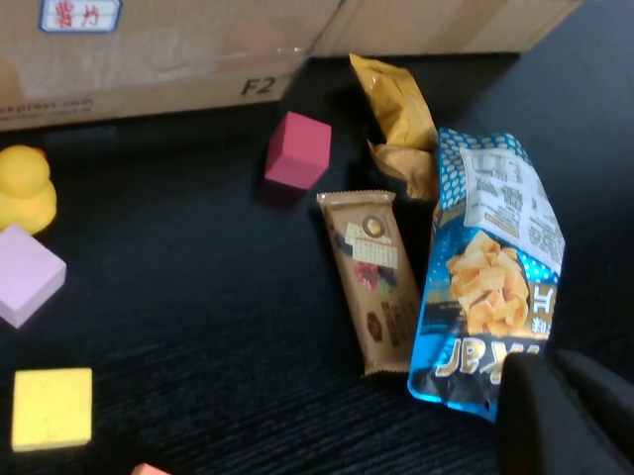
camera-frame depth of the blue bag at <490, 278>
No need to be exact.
41 cm.
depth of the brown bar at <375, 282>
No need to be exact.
42 cm.
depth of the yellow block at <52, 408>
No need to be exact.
30 cm.
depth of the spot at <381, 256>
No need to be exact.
44 cm.
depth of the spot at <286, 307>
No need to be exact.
41 cm.
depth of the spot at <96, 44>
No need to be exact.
34 cm.
